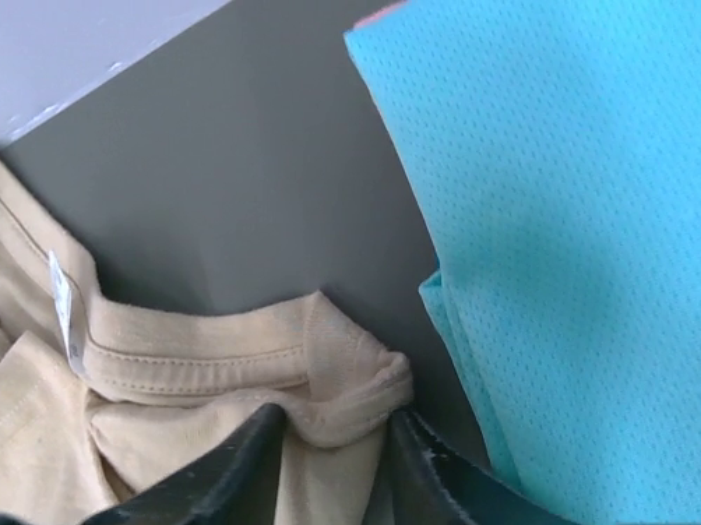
Compared with the fingertips, the tan cloth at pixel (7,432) sits off to the side by 10.8 cm to the left.
In the pointing direction, the distance still to close between the jaws and the tan cloth is 1.1 cm.
